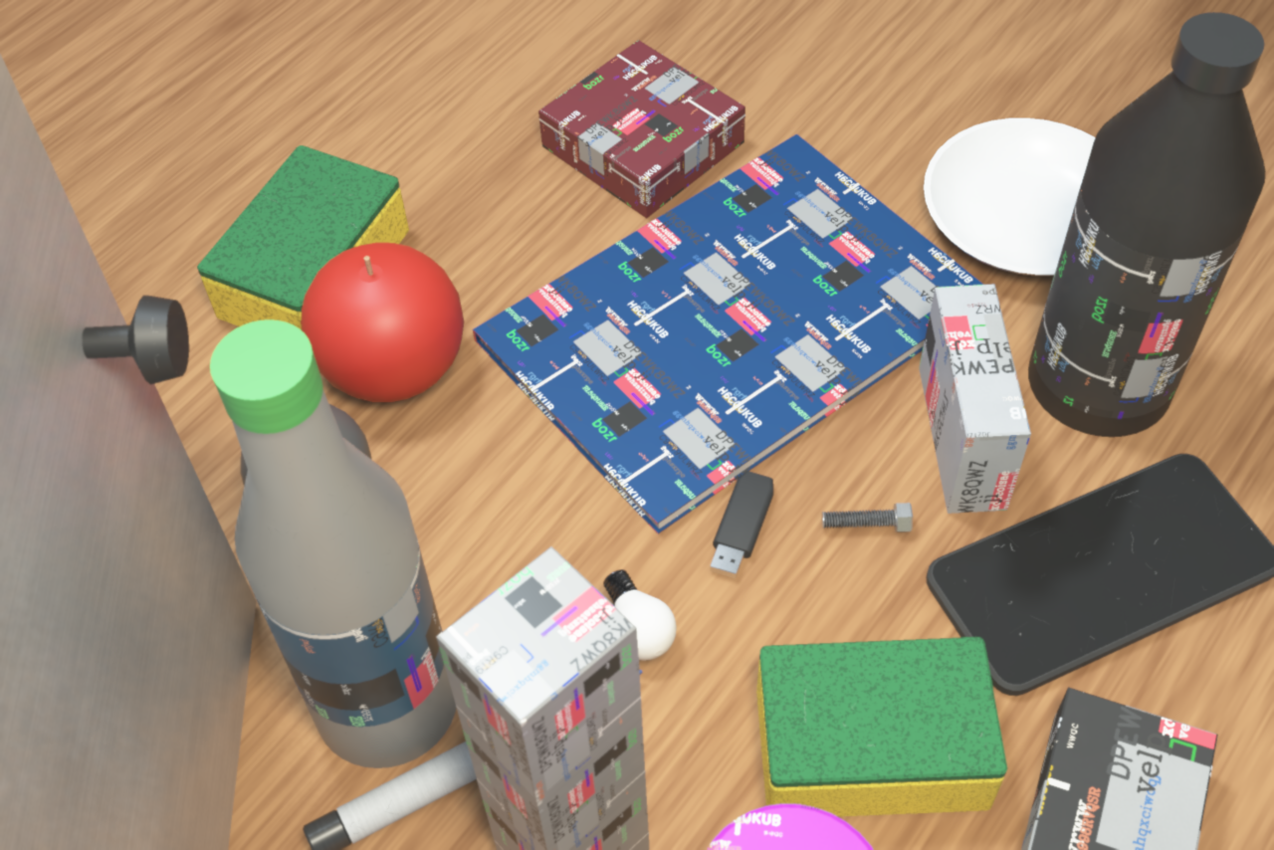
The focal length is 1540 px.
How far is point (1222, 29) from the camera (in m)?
0.566
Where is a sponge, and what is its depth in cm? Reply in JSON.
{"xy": [299, 235], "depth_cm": 74.5}
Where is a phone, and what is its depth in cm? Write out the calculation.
Location: (1101, 571)
Edges: (1070, 500), (1135, 641)
Size in the image = √((1135 - 1070)² + (641 - 500)²) = 155 px
True size ≈ 7.0 cm
Distance from the camera = focal length · true size / size in the image = 1540 · 7.0 / 155 = 69.5 cm
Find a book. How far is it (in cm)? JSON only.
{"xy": [724, 327], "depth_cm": 74.2}
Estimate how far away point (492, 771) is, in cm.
51.1
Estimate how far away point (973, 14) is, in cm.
88.4
